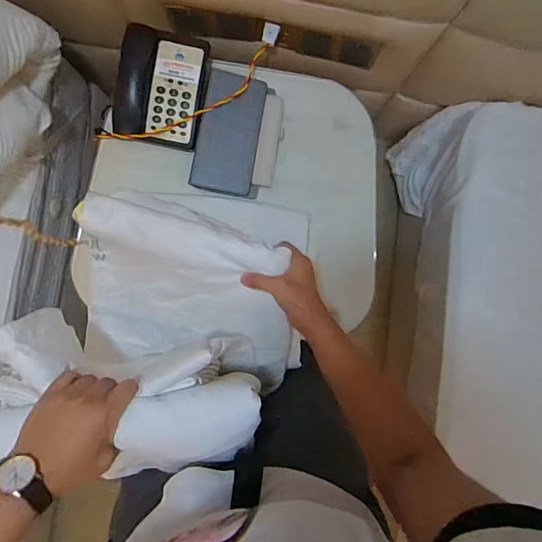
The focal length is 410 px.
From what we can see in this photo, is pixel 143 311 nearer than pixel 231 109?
Yes

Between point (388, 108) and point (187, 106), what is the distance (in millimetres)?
610

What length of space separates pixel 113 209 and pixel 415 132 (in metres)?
0.883

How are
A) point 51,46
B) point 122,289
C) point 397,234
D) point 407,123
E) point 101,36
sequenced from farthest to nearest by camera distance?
point 397,234 → point 407,123 → point 101,36 → point 51,46 → point 122,289

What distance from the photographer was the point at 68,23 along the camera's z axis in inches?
35.03

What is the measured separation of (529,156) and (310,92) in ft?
1.805

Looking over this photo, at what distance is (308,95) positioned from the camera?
81.3cm

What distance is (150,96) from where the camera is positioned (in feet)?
2.561

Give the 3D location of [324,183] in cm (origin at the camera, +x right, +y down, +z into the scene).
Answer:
(11.8, -19.0, 85.6)

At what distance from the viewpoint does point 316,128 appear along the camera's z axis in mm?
828

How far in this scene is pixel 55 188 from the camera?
0.993 metres

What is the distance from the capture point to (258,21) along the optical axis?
81.0 cm

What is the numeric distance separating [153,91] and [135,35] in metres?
0.101

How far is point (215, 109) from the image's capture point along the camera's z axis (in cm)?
78.7

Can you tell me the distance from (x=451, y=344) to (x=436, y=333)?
0.305ft

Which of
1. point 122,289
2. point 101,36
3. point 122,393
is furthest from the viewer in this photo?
point 101,36

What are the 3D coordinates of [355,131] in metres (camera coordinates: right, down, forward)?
(0.183, -0.300, 0.839)

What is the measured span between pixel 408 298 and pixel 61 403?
1060 mm

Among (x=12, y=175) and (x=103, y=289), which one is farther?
(x=12, y=175)

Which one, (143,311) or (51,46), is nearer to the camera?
(143,311)

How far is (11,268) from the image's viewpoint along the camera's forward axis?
0.895 meters

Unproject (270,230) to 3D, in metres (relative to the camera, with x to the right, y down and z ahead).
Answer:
(0.002, -0.080, 0.774)

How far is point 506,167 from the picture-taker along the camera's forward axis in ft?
3.106
